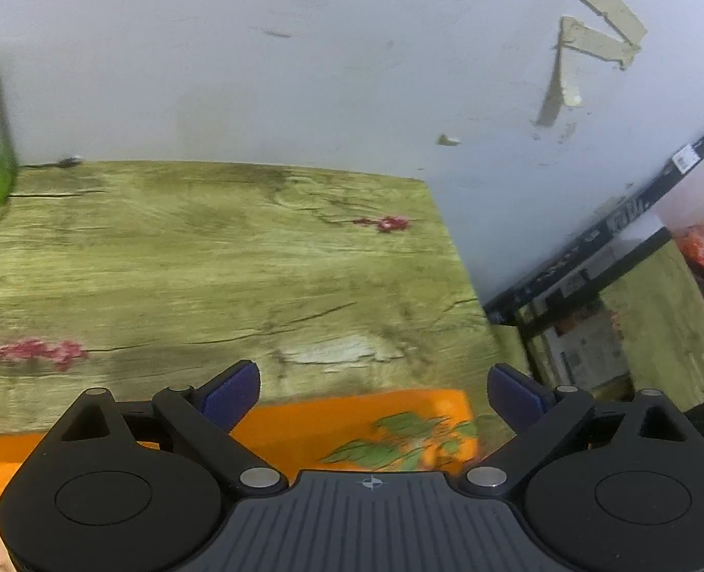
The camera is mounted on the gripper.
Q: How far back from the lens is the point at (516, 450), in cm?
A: 6.7 centimeters
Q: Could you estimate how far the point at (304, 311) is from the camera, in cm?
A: 30.3 centimeters
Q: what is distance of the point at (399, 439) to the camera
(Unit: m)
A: 0.189 meters
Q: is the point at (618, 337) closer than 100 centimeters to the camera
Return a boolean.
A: true
